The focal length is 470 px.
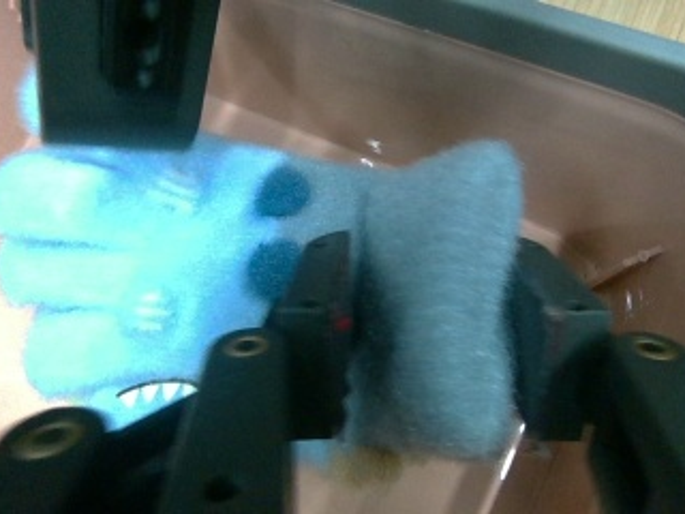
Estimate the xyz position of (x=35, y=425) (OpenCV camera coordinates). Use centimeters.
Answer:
(-3.7, 2.1, 5.9)

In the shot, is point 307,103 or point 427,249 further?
point 307,103

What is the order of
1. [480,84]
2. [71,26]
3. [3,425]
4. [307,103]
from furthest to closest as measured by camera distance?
[3,425], [307,103], [480,84], [71,26]

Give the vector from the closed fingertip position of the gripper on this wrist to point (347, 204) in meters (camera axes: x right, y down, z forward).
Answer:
(-0.017, -0.021, 0.006)

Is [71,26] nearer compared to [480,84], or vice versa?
[71,26]

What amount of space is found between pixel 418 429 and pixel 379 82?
0.292ft

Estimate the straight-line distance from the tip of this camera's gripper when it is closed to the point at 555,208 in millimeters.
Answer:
57

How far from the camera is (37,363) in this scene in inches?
4.60

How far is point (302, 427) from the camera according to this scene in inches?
2.94

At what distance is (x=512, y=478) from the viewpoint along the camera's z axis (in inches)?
5.50

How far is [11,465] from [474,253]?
71 mm

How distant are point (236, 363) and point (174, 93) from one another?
0.146 feet

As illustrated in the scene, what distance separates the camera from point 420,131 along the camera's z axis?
0.450 feet

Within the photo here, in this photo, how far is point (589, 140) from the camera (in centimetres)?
10.1

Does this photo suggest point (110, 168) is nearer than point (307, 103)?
Yes

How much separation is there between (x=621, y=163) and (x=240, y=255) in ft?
0.301

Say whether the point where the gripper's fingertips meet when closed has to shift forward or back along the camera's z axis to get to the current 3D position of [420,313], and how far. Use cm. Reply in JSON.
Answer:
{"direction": "back", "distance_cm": 2.7}

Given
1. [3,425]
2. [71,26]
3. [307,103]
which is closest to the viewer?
[71,26]

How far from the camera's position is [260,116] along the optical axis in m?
0.188

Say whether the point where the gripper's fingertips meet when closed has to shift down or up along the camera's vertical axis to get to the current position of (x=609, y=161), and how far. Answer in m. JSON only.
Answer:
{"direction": "up", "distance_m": 0.030}

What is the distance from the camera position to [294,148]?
0.595 feet

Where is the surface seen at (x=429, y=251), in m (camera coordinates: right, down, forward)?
(0.017, -0.001, 0.087)

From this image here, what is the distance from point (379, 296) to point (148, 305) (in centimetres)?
5.7

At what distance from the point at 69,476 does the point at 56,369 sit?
0.248 feet

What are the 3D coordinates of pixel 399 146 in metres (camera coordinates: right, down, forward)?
(0.019, -0.037, 0.154)

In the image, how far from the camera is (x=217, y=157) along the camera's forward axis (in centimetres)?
11.4

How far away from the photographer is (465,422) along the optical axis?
0.259 feet
